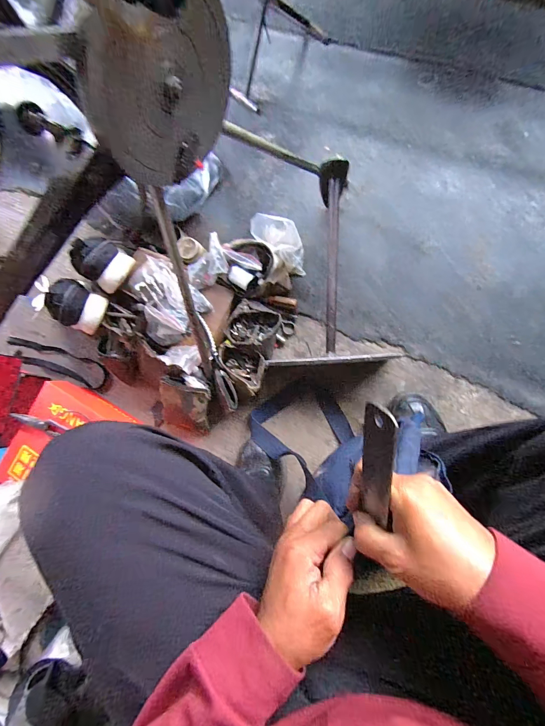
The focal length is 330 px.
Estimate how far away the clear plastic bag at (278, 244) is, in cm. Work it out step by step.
Opposite edges: (251, 219), (305, 273)
Actual span ≈ 16.2 cm
Span in pixels = √((305 − 251)² + (273 − 219)²) = 76 px
Distance from the camera = focal length × actual span / span in pixels = 330 × 16.2 / 76 = 70.3 cm
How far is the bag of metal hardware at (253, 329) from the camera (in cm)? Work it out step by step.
Opposite edges: (229, 319), (277, 339)
Actual span ≈ 10.7 cm
Span in pixels = √((277 − 229)² + (339 − 319)²) = 52 px
Distance from the camera = focal length × actual span / span in pixels = 330 × 10.7 / 52 = 67.9 cm
